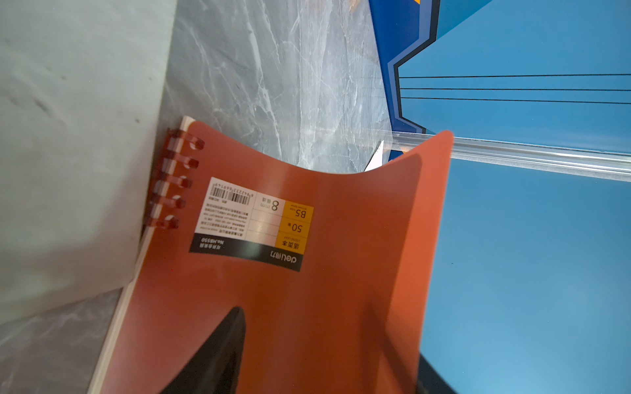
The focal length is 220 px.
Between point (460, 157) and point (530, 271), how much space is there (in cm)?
30.8

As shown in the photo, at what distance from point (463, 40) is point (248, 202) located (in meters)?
0.423

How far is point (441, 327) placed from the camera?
581 millimetres

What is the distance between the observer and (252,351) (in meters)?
0.114

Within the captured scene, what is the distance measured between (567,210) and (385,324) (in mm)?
735

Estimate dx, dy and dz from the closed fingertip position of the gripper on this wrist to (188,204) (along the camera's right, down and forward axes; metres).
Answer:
(-0.065, -0.045, 0.023)

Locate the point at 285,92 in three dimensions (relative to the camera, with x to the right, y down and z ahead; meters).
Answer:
(-0.018, -0.076, 0.175)

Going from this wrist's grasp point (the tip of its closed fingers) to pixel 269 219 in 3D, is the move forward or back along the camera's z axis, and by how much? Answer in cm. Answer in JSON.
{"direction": "forward", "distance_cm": 4.8}

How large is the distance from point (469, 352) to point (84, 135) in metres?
0.774

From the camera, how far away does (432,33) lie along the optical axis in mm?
353

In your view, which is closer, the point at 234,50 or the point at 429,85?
the point at 234,50

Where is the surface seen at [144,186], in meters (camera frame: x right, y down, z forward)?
(-0.075, -0.003, 0.100)

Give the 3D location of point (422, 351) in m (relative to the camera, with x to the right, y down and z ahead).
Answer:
(0.304, 0.395, 0.589)

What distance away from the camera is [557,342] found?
484 mm

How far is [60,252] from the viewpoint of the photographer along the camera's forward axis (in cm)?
8.0

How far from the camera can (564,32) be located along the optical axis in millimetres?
295

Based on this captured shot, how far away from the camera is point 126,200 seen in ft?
0.313

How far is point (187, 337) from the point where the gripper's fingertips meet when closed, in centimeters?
7.2

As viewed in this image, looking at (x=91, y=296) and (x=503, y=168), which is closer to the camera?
(x=91, y=296)

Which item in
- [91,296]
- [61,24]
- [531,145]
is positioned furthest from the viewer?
[531,145]

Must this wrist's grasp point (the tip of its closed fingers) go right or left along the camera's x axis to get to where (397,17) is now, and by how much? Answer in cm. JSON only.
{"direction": "right", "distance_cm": 14.0}

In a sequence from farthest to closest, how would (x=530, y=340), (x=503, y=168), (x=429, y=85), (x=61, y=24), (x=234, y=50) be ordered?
(x=503, y=168), (x=530, y=340), (x=429, y=85), (x=234, y=50), (x=61, y=24)

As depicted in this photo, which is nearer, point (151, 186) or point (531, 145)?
point (151, 186)

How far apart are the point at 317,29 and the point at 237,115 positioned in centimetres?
12.0

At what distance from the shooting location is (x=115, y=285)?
0.324 ft

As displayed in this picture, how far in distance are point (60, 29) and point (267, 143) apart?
10.9cm

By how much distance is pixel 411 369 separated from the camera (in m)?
0.066
